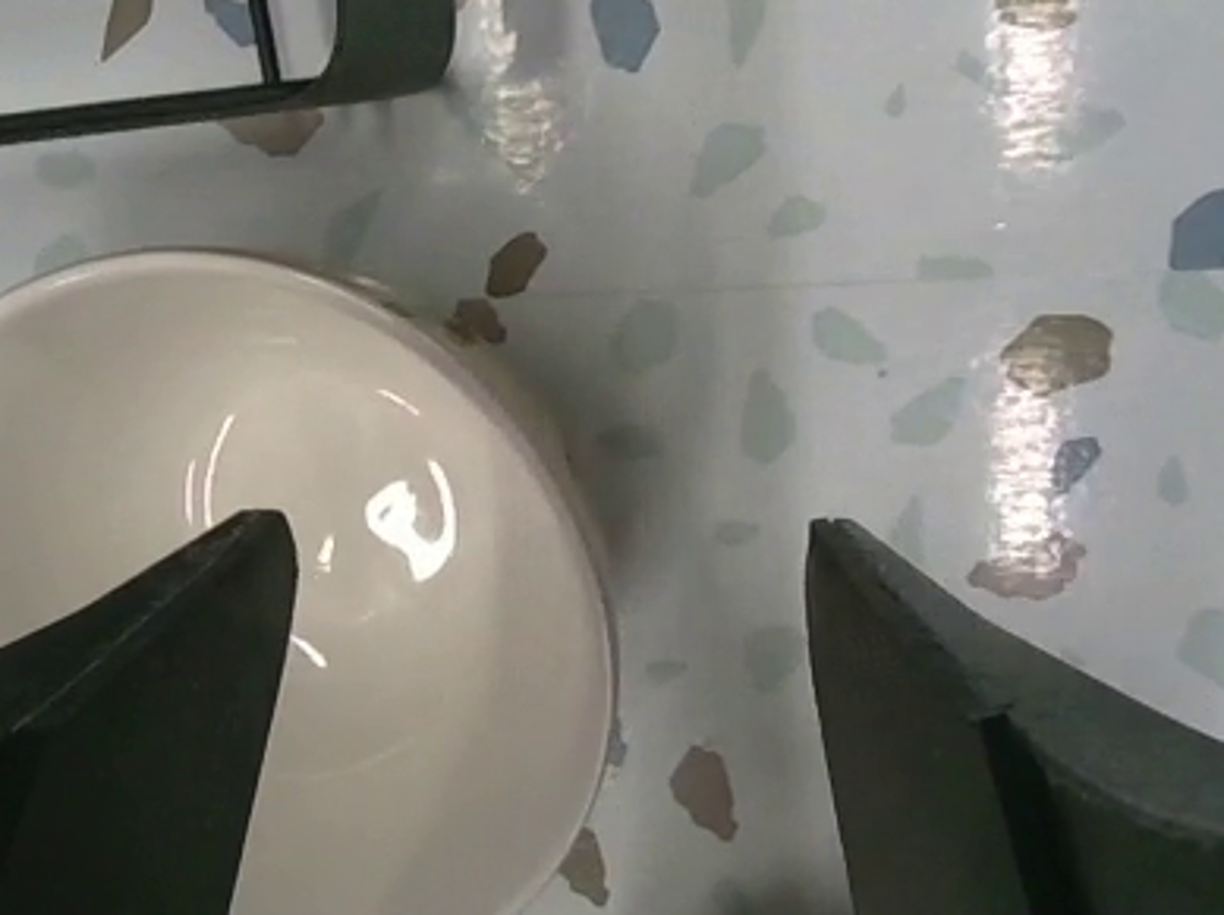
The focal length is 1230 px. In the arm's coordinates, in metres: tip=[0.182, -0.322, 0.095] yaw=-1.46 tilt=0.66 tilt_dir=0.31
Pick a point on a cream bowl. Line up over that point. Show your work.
Cream bowl: pixel (382, 658)
Where the gripper would land: (630, 387)
Error right in the image: about -0.044 m
Error up in the image: about -0.049 m
Image right, in the arm's axes = (cos(yaw), sin(yaw)) = (cos(-1.46), sin(-1.46)) = (0.111, -0.994)
Image up, in the arm's axes = (-sin(yaw), cos(yaw)) = (0.994, 0.111)
Move = error right * image right + error up * image up = -0.044 * (0.111, -0.994) + (-0.049) * (0.994, 0.111) = (-0.054, 0.038) m
Target = tip + move = (0.182, -0.322) + (-0.054, 0.038) = (0.128, -0.284) m
Distance to move = sqrt((-0.054)^2 + 0.038^2) = 0.066 m
Lined up before the move (within 0.02 m)? 0.066 >= 0.02, so no
